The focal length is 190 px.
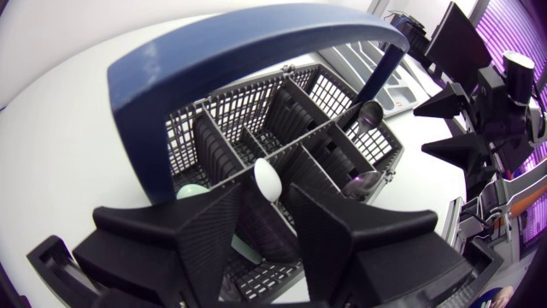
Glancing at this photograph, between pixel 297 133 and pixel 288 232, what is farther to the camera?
pixel 297 133

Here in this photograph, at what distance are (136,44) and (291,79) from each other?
1.348ft

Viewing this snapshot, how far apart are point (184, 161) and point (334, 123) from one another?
0.165 metres

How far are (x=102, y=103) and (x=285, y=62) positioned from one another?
0.395 m

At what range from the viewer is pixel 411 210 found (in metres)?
0.273

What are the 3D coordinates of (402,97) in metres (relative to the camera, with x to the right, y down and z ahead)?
(0.447, -0.138, 0.505)

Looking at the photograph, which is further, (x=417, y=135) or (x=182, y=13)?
(x=182, y=13)

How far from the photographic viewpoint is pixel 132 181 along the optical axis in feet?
0.655

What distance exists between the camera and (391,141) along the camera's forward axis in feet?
0.600

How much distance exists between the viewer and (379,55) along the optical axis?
552 millimetres

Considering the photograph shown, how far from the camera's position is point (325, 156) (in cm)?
19.4

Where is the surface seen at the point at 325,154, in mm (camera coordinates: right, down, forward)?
(62, 15, 194)

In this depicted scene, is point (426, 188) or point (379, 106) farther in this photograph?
point (426, 188)

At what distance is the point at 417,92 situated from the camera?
600mm

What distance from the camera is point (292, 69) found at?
0.668ft

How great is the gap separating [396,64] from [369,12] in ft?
2.731

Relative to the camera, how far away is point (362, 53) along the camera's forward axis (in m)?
0.554

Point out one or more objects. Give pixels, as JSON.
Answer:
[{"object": "blue handle", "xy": [255, 43]}, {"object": "white spoon", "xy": [267, 179]}]
